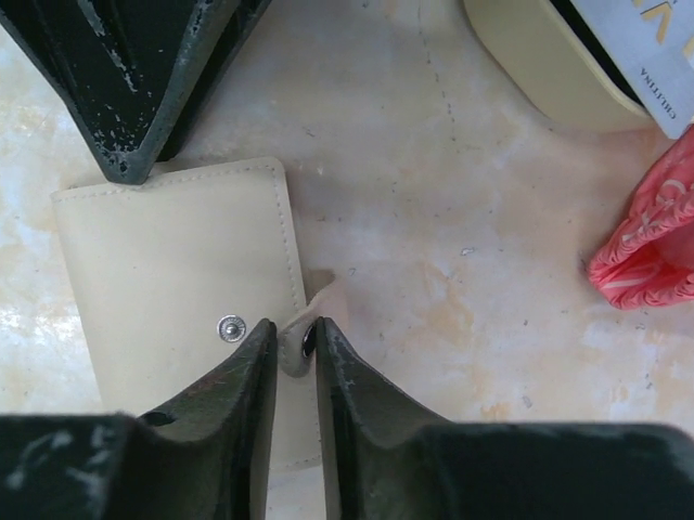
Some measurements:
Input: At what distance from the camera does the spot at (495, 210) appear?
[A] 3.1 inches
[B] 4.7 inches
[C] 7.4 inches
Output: C
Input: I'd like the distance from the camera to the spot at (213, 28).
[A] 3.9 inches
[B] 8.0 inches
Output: A
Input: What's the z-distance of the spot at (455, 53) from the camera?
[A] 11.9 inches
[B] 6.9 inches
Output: B
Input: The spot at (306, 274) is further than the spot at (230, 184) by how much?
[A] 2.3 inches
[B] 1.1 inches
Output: B
